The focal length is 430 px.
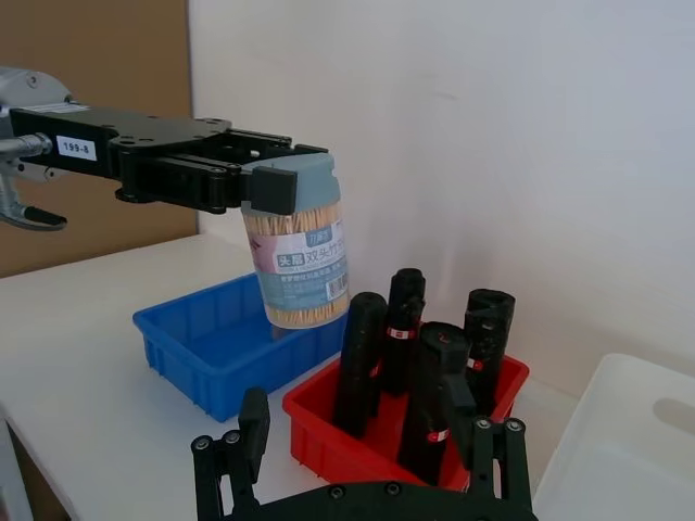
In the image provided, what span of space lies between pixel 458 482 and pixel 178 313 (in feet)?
1.293

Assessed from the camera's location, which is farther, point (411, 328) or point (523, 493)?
point (411, 328)

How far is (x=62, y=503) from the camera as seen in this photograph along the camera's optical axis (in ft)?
1.243

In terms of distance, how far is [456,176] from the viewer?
0.590 meters

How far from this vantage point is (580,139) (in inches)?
19.18

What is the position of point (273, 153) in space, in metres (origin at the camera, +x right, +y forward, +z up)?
(-0.041, 0.240, 0.060)

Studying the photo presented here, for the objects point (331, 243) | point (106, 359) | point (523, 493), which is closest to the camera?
point (523, 493)

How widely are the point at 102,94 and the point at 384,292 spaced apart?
61.5cm

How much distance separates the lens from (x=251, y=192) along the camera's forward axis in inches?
7.25

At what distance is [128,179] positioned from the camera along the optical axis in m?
0.178

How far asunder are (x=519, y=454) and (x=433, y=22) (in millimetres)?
569

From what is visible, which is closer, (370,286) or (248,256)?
(370,286)

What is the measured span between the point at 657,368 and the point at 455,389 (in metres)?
0.400

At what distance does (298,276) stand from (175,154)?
7.7cm

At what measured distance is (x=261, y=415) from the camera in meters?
0.150

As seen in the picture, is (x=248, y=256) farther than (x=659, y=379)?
Yes

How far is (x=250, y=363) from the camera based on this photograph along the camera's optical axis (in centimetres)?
46.0

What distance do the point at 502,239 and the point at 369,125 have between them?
26.2 cm

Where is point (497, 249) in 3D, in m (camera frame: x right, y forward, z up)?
(0.207, 0.581, 0.016)

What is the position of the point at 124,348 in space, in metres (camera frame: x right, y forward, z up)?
(-0.293, 0.562, -0.116)

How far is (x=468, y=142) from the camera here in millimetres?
569

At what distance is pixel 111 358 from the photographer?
0.541m

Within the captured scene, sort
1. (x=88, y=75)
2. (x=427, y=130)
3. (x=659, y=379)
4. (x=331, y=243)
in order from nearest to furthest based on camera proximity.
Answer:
(x=331, y=243)
(x=659, y=379)
(x=427, y=130)
(x=88, y=75)
